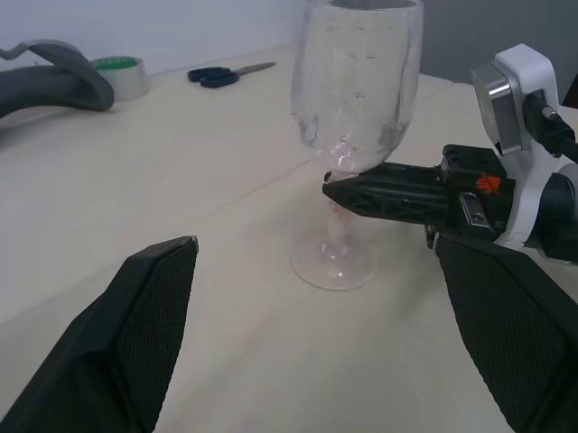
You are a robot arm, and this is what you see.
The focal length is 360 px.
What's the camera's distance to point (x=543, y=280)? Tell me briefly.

Approximately 6.9 cm.

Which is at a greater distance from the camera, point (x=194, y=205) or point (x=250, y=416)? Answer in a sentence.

It would be point (x=194, y=205).

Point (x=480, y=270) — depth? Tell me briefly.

Roughly 8.1 cm from the viewpoint.

